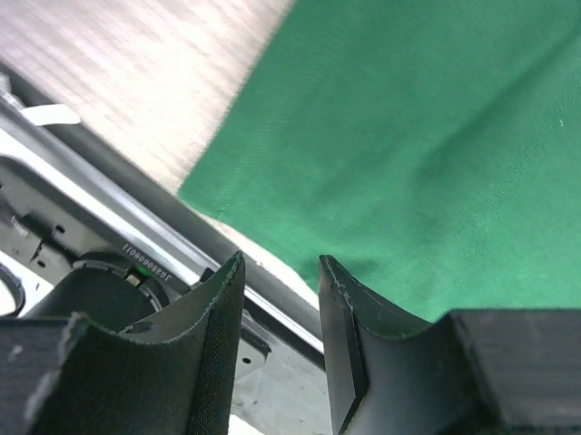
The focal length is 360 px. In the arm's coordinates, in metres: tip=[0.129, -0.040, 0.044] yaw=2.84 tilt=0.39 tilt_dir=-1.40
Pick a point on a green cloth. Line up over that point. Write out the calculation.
Green cloth: at (398, 140)
Spot straight below the gripper: (297, 220)
Error right in the picture: about 0.042 m
Error up in the picture: about 0.046 m
Picture right, in the arm's axes = (cos(yaw), sin(yaw)) = (cos(2.84), sin(2.84)) = (-0.955, 0.297)
Picture up, in the arm's axes = (-sin(yaw), cos(yaw)) = (-0.297, -0.955)
Move = error right * picture right + error up * picture up = 0.042 * (-0.955, 0.297) + 0.046 * (-0.297, -0.955) = (-0.054, -0.031) m
New position = tip + move = (0.129, -0.040) + (-0.054, -0.031) = (0.075, -0.071) m
Length of the move = sqrt((-0.054)^2 + (-0.031)^2) = 0.062 m
Lined up before the move (within 0.02 m)? 0.062 >= 0.02, so no
